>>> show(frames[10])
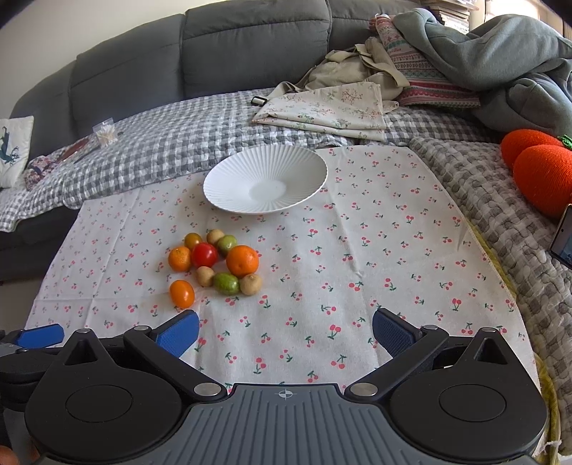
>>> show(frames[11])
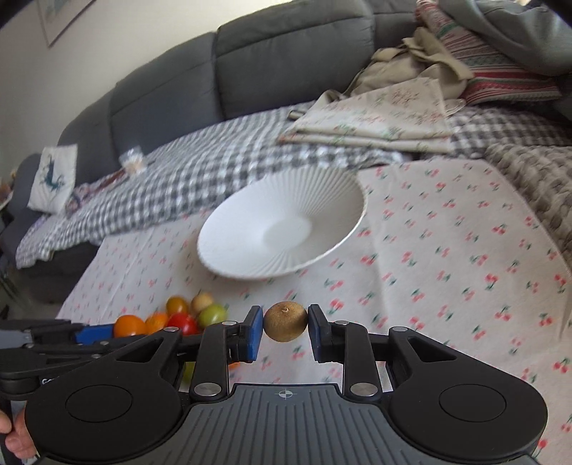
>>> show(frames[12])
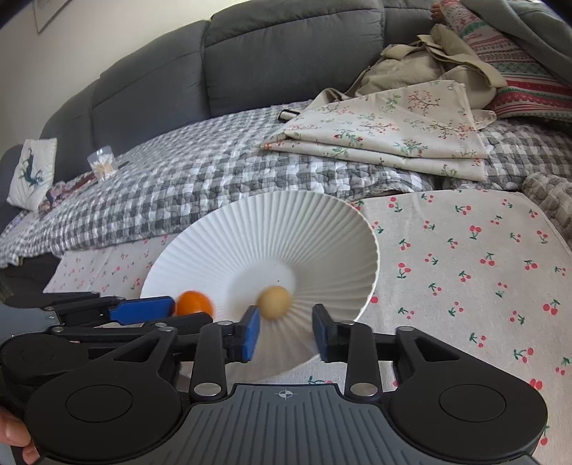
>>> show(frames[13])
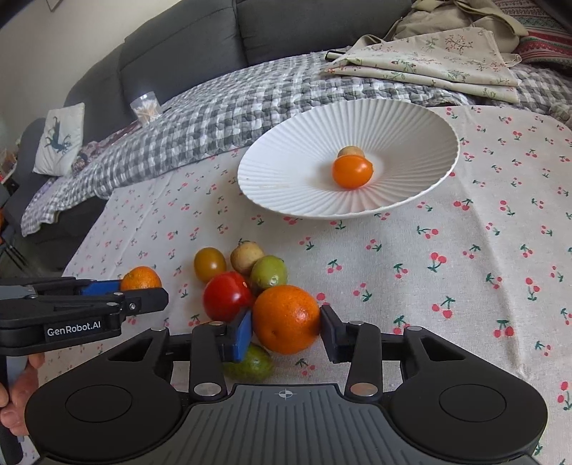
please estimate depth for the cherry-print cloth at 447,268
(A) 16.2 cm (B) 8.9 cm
A
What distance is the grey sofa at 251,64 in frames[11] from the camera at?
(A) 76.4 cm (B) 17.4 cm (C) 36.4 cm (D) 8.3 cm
A
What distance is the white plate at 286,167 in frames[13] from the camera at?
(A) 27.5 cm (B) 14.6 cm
A
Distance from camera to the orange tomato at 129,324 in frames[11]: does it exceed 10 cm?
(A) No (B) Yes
B
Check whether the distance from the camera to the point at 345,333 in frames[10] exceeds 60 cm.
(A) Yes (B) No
B
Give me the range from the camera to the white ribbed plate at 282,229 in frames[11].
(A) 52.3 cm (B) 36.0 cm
B
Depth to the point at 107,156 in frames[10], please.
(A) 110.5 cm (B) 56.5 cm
B
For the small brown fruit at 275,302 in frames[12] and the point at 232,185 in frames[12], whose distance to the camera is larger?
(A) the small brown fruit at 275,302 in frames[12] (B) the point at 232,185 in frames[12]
B
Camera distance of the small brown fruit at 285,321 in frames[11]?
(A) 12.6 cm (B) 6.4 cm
A
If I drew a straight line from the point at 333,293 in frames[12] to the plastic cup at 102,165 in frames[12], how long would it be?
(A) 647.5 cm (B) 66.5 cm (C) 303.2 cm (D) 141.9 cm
B
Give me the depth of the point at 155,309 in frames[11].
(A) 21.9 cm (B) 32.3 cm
B
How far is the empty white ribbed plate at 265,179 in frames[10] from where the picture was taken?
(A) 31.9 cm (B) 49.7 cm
B
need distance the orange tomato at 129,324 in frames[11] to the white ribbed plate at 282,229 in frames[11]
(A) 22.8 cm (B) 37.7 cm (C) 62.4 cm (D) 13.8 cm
A
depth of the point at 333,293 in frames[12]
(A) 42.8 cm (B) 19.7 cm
B
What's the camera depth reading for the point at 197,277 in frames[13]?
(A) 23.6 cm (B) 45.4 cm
A
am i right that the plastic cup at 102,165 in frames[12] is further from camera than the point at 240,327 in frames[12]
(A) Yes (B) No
A
